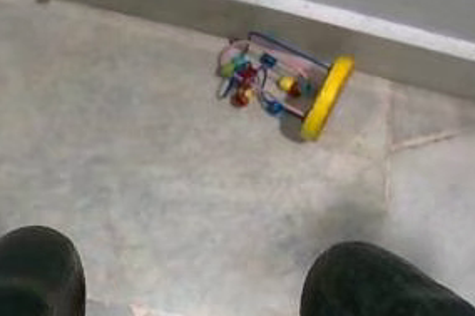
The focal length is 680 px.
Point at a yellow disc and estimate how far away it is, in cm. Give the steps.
Pixel: (343, 67)
Edges: (305, 139), (347, 58)
Size in pixels = sqrt((347 - 305)^2 + (139 - 58)^2) = 91 px
True size ≈ 8.3 cm
Distance = focal length * true size / size in pixels = 680 * 8.3 / 91 = 62.0 cm
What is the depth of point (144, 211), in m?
0.669
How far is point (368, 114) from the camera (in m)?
0.709
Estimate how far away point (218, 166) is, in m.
0.683
